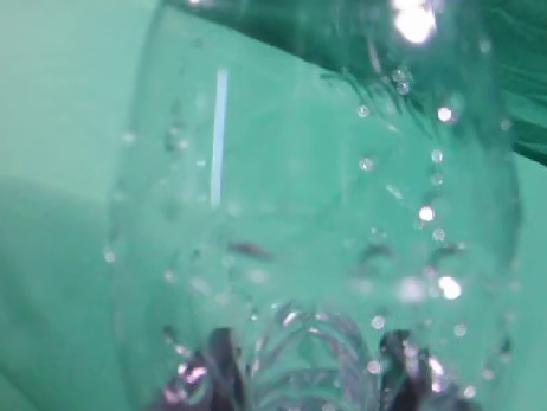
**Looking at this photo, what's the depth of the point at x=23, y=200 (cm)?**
39.1 centimetres.

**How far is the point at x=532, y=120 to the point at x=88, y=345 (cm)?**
34.0 centimetres.

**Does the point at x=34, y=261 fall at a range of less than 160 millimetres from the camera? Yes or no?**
No.

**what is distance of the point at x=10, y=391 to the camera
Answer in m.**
0.304 metres.

